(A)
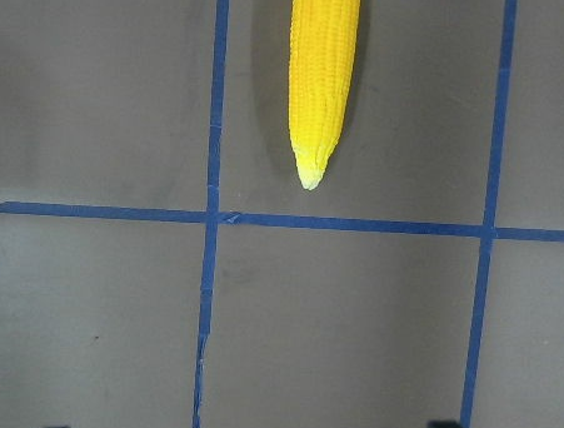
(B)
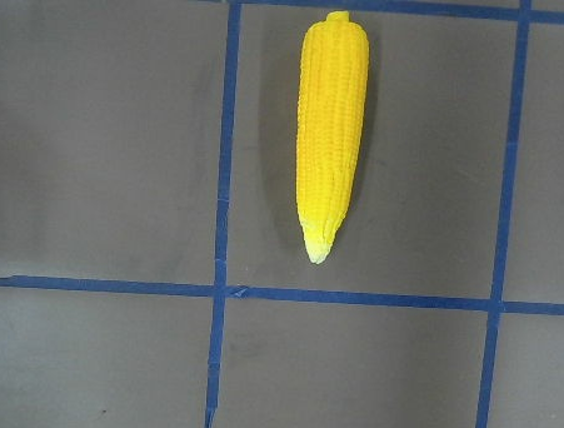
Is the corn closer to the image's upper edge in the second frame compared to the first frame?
no
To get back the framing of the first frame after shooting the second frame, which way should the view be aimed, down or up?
down
